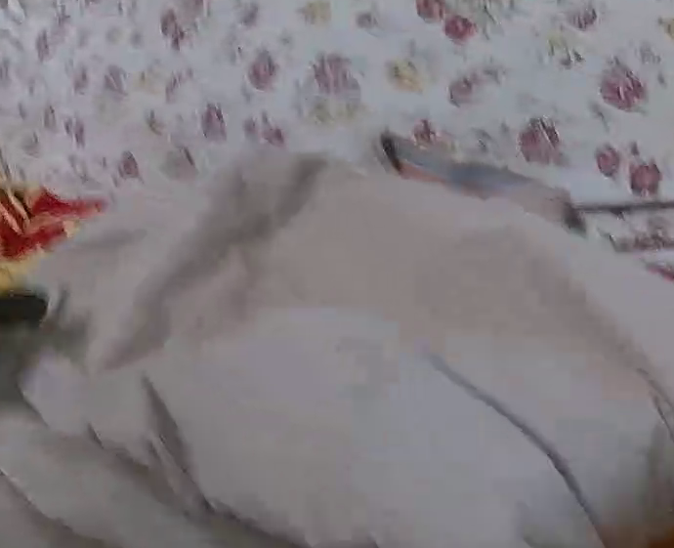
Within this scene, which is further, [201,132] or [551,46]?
[201,132]

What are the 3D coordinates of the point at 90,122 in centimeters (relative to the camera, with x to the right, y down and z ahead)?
(-25.1, -16.1, 55.3)

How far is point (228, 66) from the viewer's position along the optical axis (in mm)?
460

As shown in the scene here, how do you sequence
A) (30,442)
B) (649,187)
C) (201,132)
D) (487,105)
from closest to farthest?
(30,442), (649,187), (487,105), (201,132)

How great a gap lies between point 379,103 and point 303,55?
80mm

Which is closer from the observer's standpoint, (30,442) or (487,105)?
(30,442)

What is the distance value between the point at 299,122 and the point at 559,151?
18.4cm

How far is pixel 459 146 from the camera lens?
36.5cm

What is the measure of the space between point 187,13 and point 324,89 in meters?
0.183

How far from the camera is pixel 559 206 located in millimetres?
313

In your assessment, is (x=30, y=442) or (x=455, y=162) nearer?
(x=30, y=442)

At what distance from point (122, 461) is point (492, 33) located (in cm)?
31.6

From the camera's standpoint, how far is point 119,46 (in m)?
0.538

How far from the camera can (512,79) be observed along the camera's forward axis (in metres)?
0.348

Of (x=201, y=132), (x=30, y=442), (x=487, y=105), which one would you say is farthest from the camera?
(x=201, y=132)

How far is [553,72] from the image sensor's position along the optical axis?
33.6cm

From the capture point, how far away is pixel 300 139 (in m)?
0.426

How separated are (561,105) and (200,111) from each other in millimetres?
280

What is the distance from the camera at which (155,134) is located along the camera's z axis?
503 mm

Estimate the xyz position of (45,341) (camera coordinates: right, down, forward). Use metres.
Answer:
(-0.150, 0.023, 0.279)

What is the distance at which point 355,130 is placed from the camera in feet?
1.319

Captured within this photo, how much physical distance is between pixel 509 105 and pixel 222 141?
0.733ft

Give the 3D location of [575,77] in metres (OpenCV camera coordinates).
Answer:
(0.132, -0.125, 0.329)
